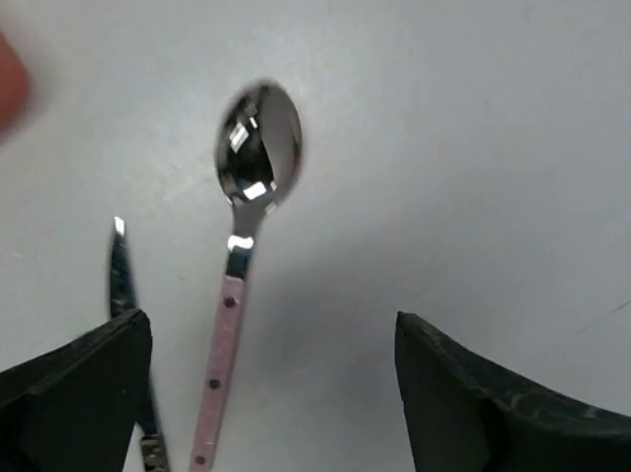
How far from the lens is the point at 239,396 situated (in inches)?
10.53

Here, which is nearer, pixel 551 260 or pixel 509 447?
pixel 509 447

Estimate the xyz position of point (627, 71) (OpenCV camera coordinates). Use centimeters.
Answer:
(15.4, -8.1, 25.8)

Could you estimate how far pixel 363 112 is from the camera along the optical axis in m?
0.26

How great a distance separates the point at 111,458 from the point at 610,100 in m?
0.27

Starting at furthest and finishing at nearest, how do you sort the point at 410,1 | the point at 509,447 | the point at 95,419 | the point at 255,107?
the point at 410,1 > the point at 255,107 > the point at 95,419 > the point at 509,447

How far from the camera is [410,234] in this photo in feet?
0.86

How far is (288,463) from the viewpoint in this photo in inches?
10.69

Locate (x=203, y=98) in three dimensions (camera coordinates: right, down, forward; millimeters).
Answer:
(-57, -69, 253)

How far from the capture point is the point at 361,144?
258 millimetres

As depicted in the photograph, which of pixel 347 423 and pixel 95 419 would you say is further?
pixel 347 423

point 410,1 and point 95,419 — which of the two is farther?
point 410,1

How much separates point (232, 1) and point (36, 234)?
0.515 ft

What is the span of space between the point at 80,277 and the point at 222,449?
12.3cm

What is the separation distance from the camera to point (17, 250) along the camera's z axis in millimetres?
257

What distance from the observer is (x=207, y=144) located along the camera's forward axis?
0.26 metres

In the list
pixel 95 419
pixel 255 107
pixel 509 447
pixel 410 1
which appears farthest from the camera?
pixel 410 1

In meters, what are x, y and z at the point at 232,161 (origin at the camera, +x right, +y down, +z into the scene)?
(-0.040, -0.035, 0.240)

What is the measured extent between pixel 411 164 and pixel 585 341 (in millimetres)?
134

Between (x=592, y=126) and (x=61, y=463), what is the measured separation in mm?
272

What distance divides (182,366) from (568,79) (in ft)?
0.81

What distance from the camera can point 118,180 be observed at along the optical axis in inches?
10.06

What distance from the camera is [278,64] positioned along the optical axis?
253mm
